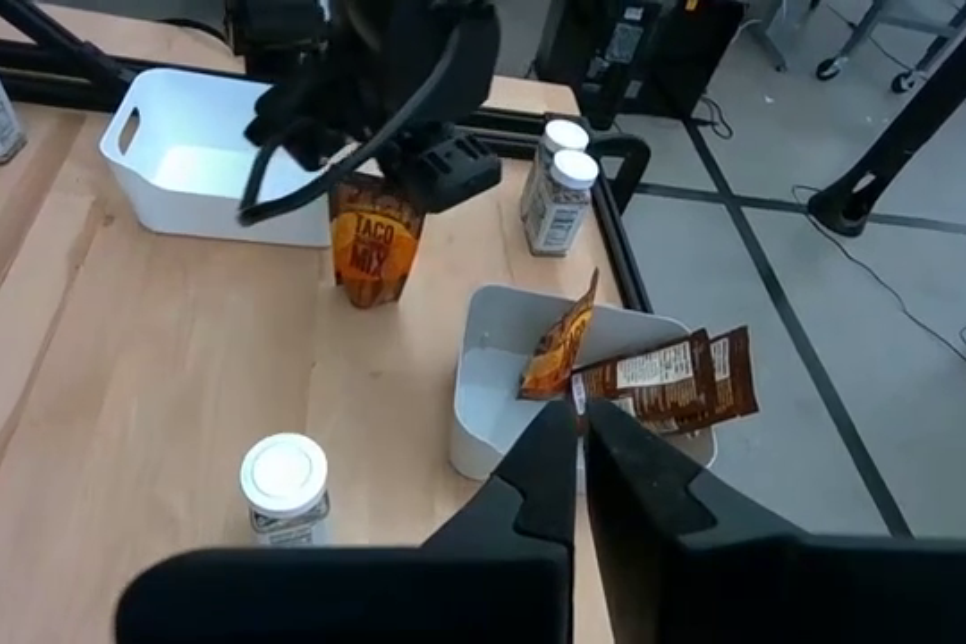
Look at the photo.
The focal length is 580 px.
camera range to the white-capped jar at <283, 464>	31.2 centimetres
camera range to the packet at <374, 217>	45.3 centimetres
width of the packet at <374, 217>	6.8 centimetres
